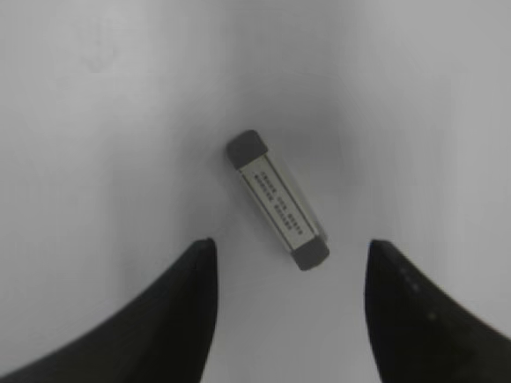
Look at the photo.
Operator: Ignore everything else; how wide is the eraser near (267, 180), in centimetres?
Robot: ~1.8 centimetres
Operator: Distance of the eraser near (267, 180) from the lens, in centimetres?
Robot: ~18.2 centimetres
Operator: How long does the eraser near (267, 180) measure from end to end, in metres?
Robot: ~0.068 metres
